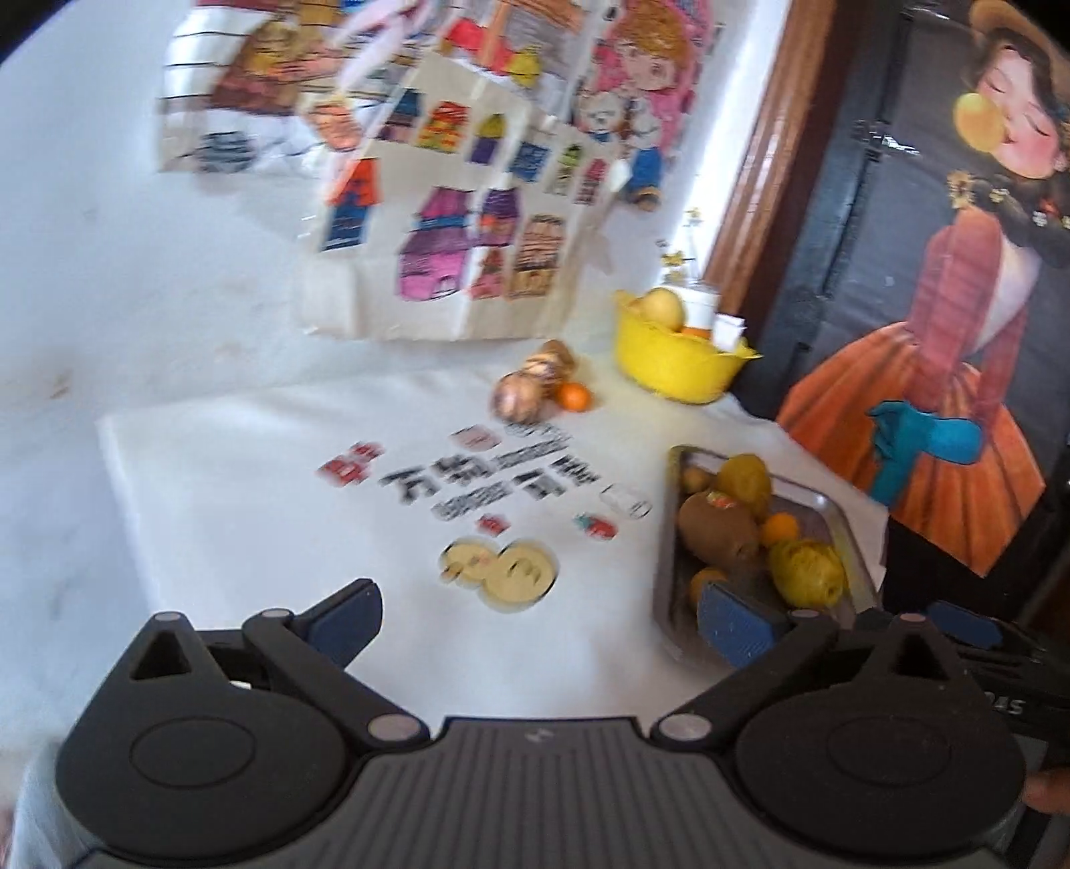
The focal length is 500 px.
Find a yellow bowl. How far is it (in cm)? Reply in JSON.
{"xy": [677, 366], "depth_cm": 60.1}
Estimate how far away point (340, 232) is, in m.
0.348
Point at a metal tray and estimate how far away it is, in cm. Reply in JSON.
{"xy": [819, 514], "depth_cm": 46.4}
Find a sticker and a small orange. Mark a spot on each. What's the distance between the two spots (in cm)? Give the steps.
Sticker: at (588, 523), depth ≈ 35.3 cm
Small orange: at (782, 526), depth ≈ 37.3 cm
Gap across the image ≈ 16.5 cm
Depth gap = 37.3 - 35.3 = 2.0 cm
Distance = sqrt(gap across the image^2 + depth gap^2) = sqrt(16.5^2 + 2.0^2) = 16.6 cm
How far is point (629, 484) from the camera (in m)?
0.420
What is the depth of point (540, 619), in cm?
25.9
